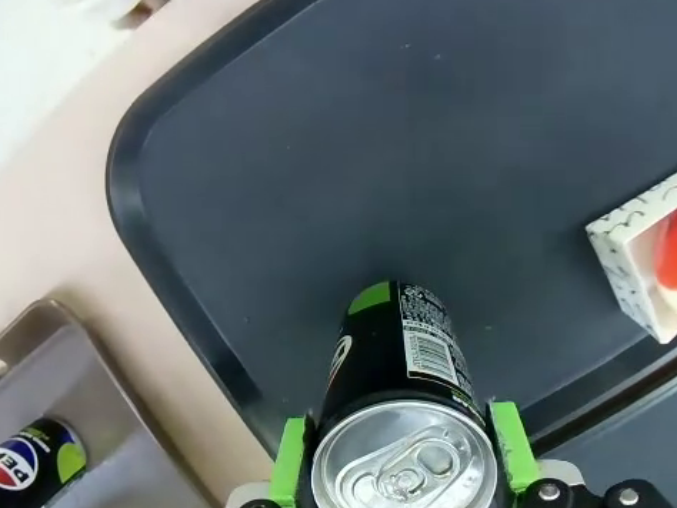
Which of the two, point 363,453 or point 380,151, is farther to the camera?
point 380,151

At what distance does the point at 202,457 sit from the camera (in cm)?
29.6

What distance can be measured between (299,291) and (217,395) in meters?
0.083

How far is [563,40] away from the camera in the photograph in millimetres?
224

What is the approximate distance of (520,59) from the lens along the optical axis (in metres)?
0.230

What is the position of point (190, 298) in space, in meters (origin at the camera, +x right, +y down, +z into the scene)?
(-0.082, 0.024, 0.276)

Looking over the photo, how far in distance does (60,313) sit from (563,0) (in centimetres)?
32.7

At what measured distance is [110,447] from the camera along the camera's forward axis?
306mm

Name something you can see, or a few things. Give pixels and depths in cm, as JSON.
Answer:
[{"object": "dark can", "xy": [396, 354], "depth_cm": 14.9}]

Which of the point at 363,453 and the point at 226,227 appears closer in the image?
the point at 363,453

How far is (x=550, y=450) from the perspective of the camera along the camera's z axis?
0.262 m

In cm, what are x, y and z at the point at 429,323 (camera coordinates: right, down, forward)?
(3.2, 2.4, 18.0)

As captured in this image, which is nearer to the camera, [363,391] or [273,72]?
[363,391]

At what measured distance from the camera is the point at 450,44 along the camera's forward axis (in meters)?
0.234

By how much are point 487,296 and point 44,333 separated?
0.886ft

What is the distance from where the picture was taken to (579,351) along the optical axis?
9.83 inches

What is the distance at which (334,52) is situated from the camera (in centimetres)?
24.3

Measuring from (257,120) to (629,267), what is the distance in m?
0.189
